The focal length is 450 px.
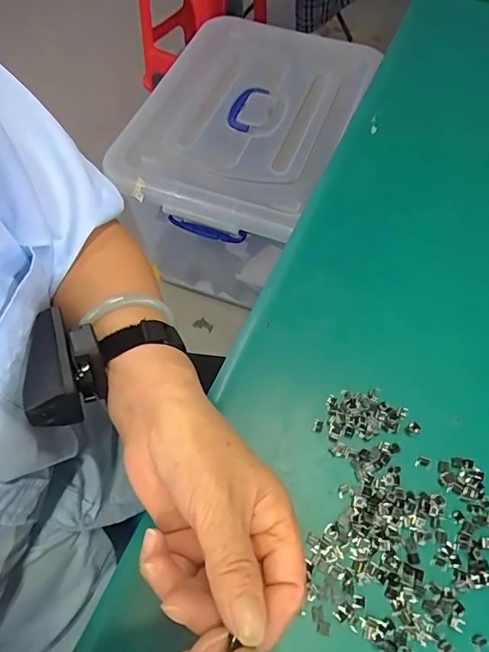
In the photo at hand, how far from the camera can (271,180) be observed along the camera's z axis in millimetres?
909

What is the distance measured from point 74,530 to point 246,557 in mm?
222

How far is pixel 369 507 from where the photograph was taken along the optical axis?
282 millimetres

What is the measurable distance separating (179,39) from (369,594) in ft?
6.78

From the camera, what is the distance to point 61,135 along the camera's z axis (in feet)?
0.97

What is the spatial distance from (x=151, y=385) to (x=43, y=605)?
24.9cm

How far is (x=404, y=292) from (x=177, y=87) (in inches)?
28.57

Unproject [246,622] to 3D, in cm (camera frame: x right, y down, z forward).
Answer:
(0.1, 12.4, 18.9)

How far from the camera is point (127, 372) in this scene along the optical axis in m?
0.26

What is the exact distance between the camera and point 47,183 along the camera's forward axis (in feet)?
0.98

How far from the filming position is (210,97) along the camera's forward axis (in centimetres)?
103.7

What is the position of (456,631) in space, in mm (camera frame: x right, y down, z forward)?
(119, 171, 254)

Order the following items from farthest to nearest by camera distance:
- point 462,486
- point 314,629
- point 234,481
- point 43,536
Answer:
point 43,536 > point 462,486 > point 314,629 > point 234,481

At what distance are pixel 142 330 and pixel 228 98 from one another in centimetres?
93.0

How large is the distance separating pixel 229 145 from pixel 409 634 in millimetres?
925

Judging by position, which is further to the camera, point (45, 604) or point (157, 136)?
point (157, 136)

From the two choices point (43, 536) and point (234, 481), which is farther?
point (43, 536)

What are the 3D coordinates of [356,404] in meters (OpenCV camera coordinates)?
(0.078, 0.055, 0.315)

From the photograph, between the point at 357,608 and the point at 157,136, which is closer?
the point at 357,608

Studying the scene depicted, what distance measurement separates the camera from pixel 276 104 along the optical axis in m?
1.04

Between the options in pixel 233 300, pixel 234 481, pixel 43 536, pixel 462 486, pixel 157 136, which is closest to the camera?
pixel 234 481

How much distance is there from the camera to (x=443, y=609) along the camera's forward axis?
0.850 ft

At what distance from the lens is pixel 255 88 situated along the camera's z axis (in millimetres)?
1035
